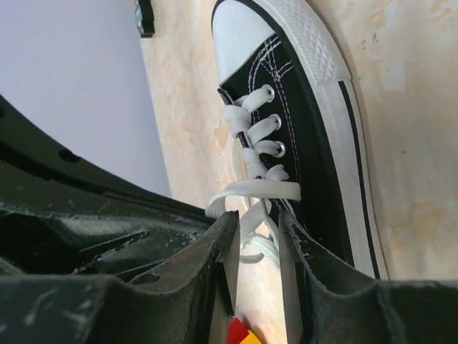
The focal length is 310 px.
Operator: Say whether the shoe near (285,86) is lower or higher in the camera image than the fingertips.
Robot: In the camera image, the shoe near (285,86) appears higher than the fingertips.
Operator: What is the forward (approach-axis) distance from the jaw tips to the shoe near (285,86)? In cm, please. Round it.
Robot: Around 6 cm forward.
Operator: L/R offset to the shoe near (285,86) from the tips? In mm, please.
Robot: Around 14 mm right.
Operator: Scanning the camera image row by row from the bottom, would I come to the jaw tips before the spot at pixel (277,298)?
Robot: No.
